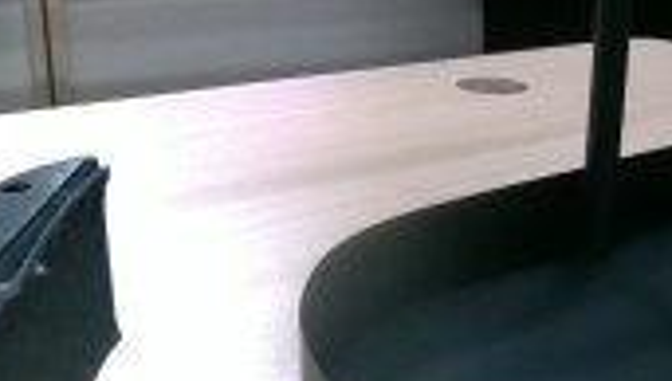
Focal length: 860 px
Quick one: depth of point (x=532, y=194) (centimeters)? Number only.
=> 29.8
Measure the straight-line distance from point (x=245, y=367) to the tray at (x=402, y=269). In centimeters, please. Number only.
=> 5.9
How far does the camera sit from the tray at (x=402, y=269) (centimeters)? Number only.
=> 27.2
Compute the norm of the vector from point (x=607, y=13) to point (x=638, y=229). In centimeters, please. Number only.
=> 9.6
